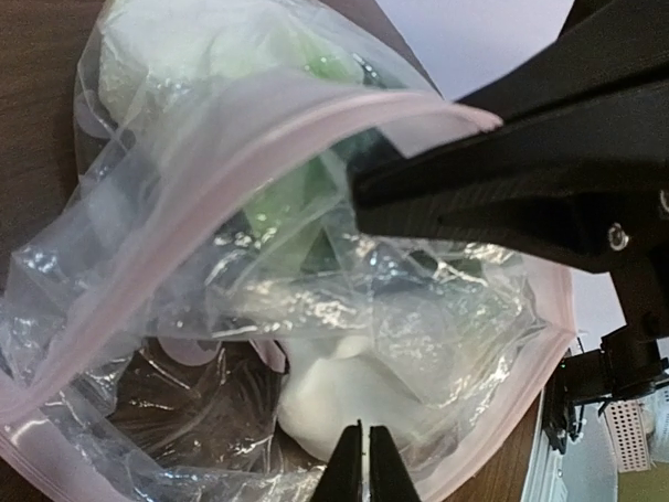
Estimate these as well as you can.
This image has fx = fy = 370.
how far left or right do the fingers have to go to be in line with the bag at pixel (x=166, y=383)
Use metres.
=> Left 0.069 m.
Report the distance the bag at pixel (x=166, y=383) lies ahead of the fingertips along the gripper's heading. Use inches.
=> 0.7 in.
